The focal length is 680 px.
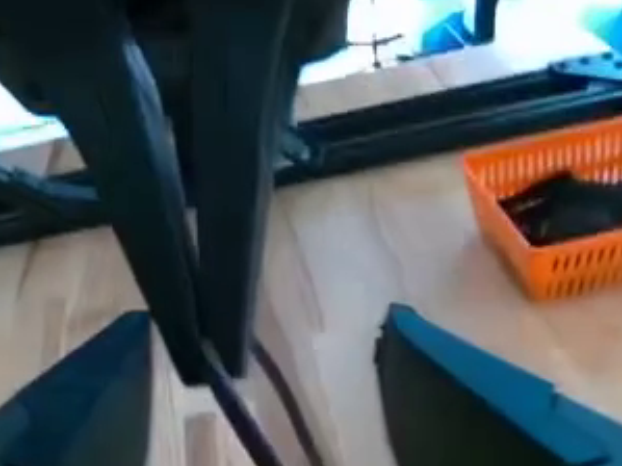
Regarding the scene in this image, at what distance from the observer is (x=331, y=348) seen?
0.443m

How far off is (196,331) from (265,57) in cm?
4.6

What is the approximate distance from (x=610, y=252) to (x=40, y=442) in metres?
0.423

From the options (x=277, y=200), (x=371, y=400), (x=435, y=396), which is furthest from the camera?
(x=277, y=200)

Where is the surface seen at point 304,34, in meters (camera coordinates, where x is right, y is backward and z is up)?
(-0.002, -0.130, 0.038)

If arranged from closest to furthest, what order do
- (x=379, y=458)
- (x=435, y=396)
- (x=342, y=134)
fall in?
1. (x=435, y=396)
2. (x=379, y=458)
3. (x=342, y=134)

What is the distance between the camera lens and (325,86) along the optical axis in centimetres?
72.7

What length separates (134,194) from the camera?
0.348ft

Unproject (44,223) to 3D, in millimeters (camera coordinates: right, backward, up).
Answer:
(-232, -563, 8)

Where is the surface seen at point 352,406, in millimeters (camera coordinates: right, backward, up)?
(22, -405, -102)

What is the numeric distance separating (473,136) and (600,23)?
7.738 ft

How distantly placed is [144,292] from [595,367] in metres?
0.366

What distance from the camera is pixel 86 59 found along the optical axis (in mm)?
105

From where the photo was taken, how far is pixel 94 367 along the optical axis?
0.077m

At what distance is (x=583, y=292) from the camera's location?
0.457 m

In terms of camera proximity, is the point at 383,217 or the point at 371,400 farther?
the point at 383,217

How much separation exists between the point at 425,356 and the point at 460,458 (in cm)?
1.3

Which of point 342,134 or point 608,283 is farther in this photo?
point 342,134

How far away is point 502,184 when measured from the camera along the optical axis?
50.8 centimetres

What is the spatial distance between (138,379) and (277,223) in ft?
1.540

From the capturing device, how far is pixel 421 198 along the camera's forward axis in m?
0.556

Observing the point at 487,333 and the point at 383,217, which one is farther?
the point at 383,217

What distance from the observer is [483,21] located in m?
2.573
